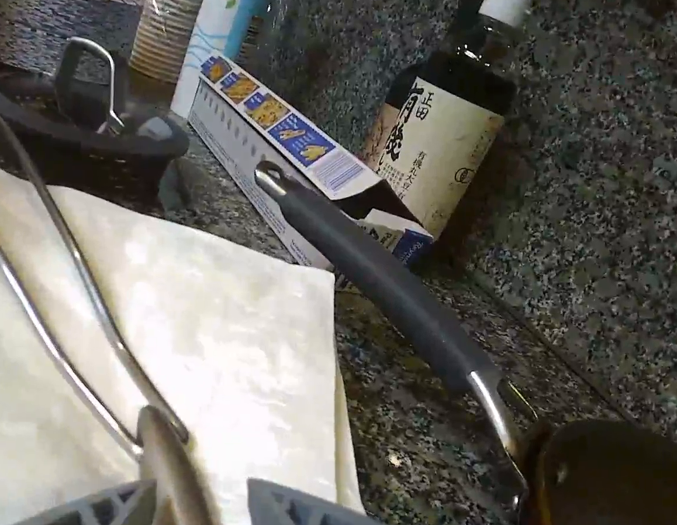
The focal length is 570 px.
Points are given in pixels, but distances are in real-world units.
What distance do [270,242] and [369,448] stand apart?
0.19 m

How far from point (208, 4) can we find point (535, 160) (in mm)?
345

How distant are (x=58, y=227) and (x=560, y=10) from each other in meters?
0.43

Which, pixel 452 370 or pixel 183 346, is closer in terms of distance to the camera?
pixel 183 346

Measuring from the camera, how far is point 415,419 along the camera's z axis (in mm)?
282

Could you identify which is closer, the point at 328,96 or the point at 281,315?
the point at 281,315

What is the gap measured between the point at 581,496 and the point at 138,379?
207mm

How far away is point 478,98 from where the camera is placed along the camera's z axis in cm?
40.3

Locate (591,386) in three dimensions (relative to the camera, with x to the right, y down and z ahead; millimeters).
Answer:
(182, 85, 421)

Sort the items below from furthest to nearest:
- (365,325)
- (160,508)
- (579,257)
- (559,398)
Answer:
(579,257)
(559,398)
(365,325)
(160,508)

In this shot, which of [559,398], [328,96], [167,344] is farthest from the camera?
[328,96]

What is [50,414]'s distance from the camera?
13.0 centimetres

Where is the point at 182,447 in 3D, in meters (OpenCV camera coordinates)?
(-0.037, 0.046, 0.134)

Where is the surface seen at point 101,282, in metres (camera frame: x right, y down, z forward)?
(-0.078, 0.005, 0.181)

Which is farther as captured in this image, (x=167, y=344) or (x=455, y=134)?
(x=455, y=134)

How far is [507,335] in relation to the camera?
43.9cm

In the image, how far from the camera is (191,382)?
157mm

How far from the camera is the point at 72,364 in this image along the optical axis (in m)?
0.14

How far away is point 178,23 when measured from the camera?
2.286 ft

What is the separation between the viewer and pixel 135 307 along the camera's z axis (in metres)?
0.18

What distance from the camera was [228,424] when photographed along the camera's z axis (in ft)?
0.48

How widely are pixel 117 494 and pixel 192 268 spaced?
11.6 cm

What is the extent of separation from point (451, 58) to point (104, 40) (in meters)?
0.34
